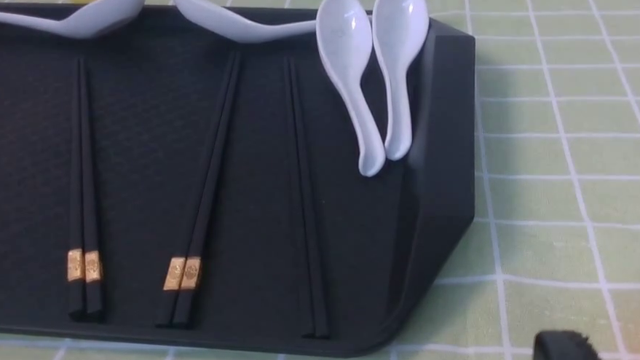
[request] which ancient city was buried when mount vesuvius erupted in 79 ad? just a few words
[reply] pompeii, in italy
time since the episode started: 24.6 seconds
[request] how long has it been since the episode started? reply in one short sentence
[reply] it has been 24.6 seconds.
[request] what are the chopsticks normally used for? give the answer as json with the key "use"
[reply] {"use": "picking up and eating food"}
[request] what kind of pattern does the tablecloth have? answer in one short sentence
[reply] it has a grid of white lines.
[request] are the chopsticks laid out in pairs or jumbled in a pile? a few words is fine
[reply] laid out in pairs
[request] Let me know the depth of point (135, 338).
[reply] 29.6 centimeters
